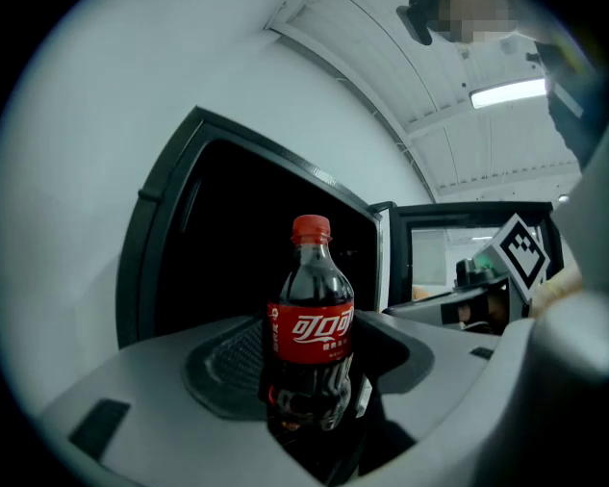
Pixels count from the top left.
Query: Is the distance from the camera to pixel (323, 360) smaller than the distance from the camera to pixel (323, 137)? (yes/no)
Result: yes
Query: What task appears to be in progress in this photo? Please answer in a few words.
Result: Handling a bottle of cola
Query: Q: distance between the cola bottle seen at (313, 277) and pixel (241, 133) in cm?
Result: 16.7 centimetres
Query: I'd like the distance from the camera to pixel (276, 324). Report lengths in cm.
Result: 7.4 centimetres
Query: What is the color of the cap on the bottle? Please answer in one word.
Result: Red
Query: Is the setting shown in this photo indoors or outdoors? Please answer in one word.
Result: Indoors
